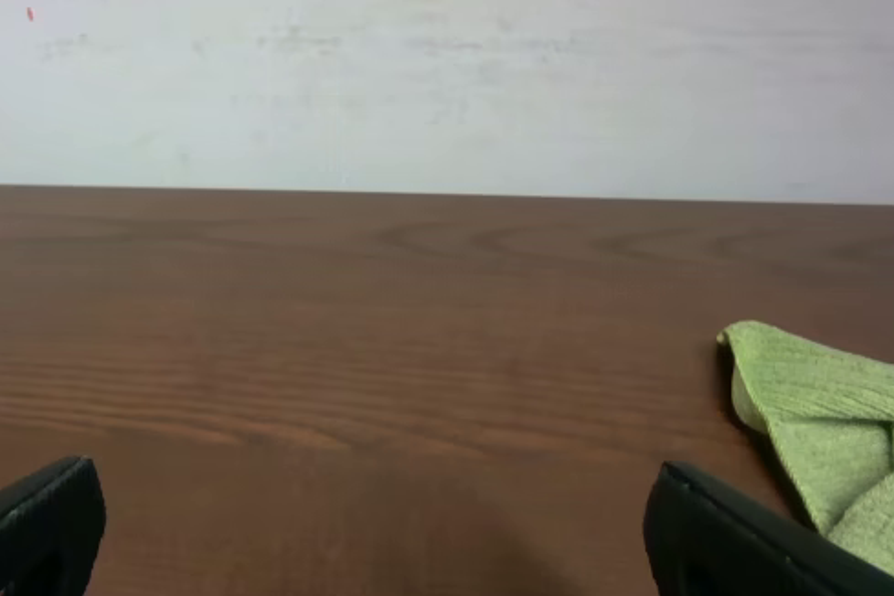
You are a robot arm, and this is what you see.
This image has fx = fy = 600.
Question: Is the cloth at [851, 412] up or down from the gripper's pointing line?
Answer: down

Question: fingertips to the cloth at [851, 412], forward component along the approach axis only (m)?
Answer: 0.195

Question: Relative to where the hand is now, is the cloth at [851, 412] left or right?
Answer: right

